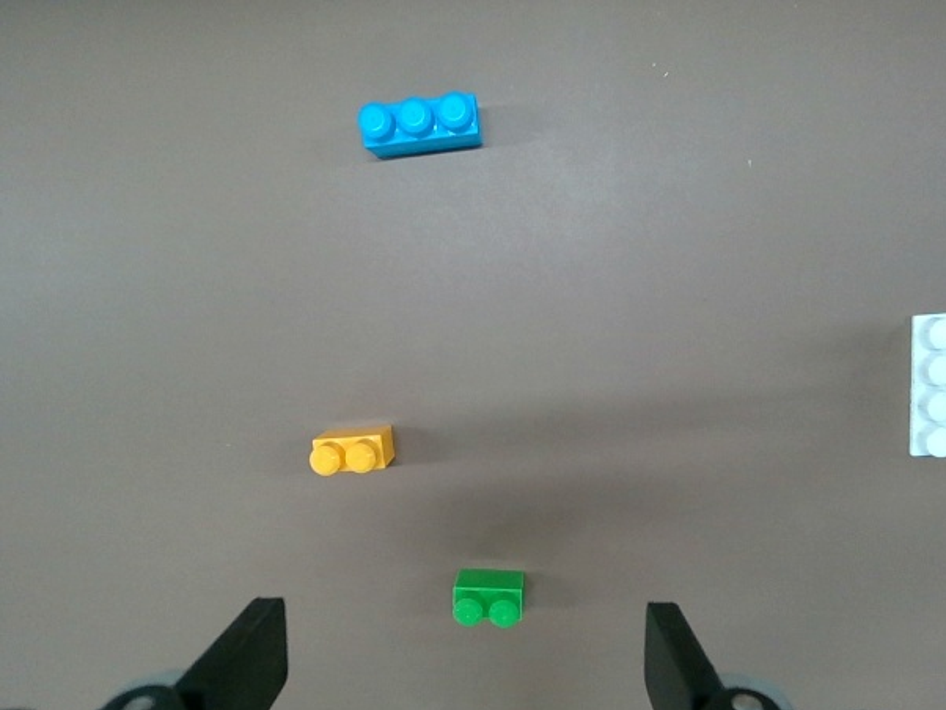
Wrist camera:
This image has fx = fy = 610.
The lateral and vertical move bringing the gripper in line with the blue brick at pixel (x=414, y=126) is 6 centimetres to the left and 24 centimetres up.
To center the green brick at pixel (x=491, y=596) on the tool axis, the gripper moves 1 centimetre to the left and 16 centimetres down.
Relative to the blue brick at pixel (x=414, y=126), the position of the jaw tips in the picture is lower.
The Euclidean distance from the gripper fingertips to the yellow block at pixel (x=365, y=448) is 37 centimetres.
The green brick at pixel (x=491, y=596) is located 40 centimetres from the end effector's fingertips.
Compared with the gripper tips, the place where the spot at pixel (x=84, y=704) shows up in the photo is lower.
